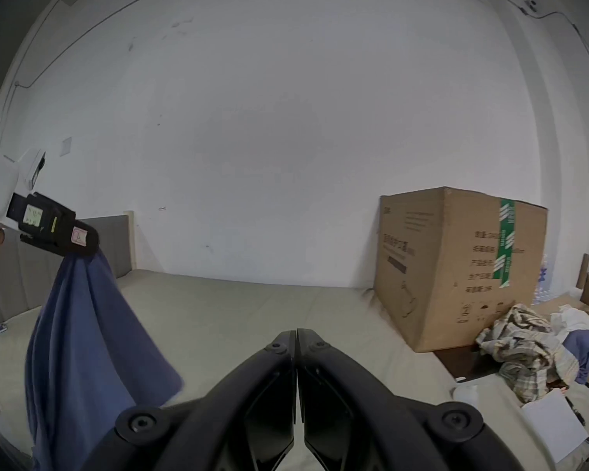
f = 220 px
Which sits in front relative to the camera, the spot at pixel 437,259 or the spot at pixel 364,140?
The spot at pixel 437,259.
Which sits in front relative to the camera, the spot at pixel 231,348 or the spot at pixel 318,271?
The spot at pixel 231,348.
Which sits in front relative to the camera, the spot at pixel 156,78 or the spot at pixel 128,284?
The spot at pixel 128,284.
Give me the depth of the spot at pixel 193,329.
About 65.7 centimeters.
